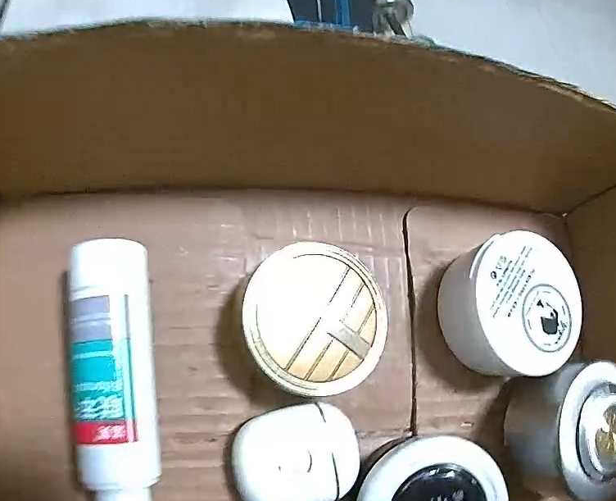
<question>Estimate depth: point 316,327.
(1) 4.5 centimetres (2) 7.5 centimetres (3) 12.4 centimetres (4) 20.5 centimetres</question>
<answer>4</answer>
<question>Of the two, point 174,462 and point 314,239, which is closest to the camera?
(1) point 314,239 (2) point 174,462</question>
<answer>2</answer>
<question>Compare the depth of point 55,190 and point 330,232. Which is farther?
(1) point 55,190 (2) point 330,232</question>
<answer>2</answer>
<question>I'd like the distance from the camera to point 332,485.
(1) 39.7 centimetres (2) 19.5 centimetres</question>
<answer>2</answer>
<question>Say how far point 316,327 is from point 314,239.
(1) 11.6 centimetres (2) 5.3 centimetres</question>
<answer>2</answer>
